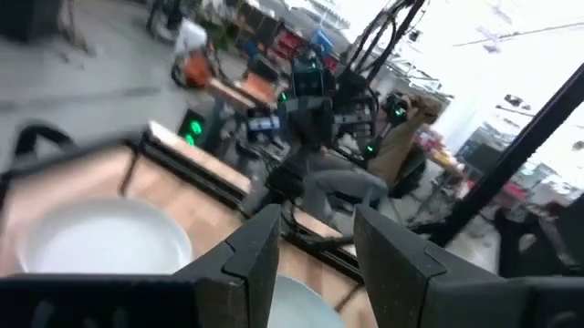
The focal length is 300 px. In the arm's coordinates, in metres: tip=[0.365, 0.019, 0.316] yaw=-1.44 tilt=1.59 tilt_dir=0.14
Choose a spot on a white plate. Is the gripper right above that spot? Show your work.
White plate: pixel (100, 241)
Where the gripper would land: below the picture
Error right in the picture ≈ -0.146 m
Error up in the picture ≈ 0.223 m
Picture right, in the arm's axes = (cos(yaw), sin(yaw)) = (cos(-1.44), sin(-1.44)) = (0.130, -0.991)
Picture up, in the arm's axes = (-sin(yaw), cos(yaw)) = (0.991, 0.130)
Move = error right × picture right + error up × picture up = -0.146 × (0.130, -0.991) + 0.223 × (0.991, 0.130) = (0.202, 0.174) m
New position = tip + move = (0.365, 0.019) + (0.202, 0.174) = (0.567, 0.193) m
Distance to move = √(0.202² + 0.174²) = 0.267 m
Lined up (within 0.02 m)? 0.267 ≥ 0.02, so no
